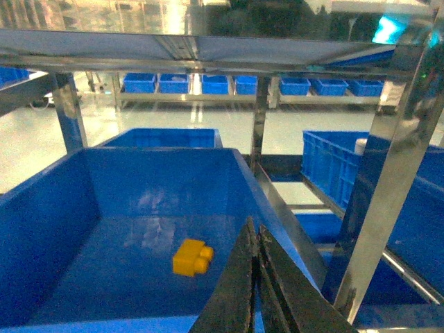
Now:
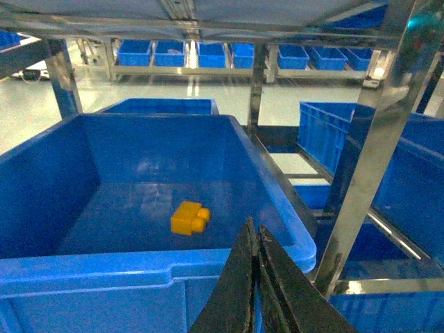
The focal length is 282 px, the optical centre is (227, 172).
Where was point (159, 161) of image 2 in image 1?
[161, 194]
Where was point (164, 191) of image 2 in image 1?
[166, 226]
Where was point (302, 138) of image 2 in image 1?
[306, 167]
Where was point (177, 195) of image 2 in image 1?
[180, 230]
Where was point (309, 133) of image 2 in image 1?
[313, 163]
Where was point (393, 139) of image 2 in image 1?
[406, 185]
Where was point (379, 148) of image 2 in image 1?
[391, 195]
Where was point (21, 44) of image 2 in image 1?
[29, 78]
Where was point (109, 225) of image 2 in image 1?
[108, 264]
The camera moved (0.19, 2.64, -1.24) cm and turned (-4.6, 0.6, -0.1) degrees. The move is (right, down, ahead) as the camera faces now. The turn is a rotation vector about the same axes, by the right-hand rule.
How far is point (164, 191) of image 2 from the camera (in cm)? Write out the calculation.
In image 1: (166, 226)
Lens distortion: small
Without the rotation = (166, 226) rotated by (4.6, -0.6, 0.1) degrees = (164, 203)
Shift in y = 203 - 191 = 12 px
Pixels from centre = 203 - 172 = 31 px
Depth = (focal length × move down - pixels from centre × move ahead) / shift = (282 × 2.64 - 31 × (-1.24)) / 12 = (744.48 - (-38.44)) / 12 = 782.92 / 12 = 65.2 cm
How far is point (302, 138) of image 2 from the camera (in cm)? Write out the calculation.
In image 1: (306, 167)
Lens distortion: small
Without the rotation = (306, 167) rotated by (4.6, -0.6, 0.1) degrees = (303, 144)
Shift in y = 144 - 138 = 6 px, too small to triangulate
Depth ≈ 107.4 cm
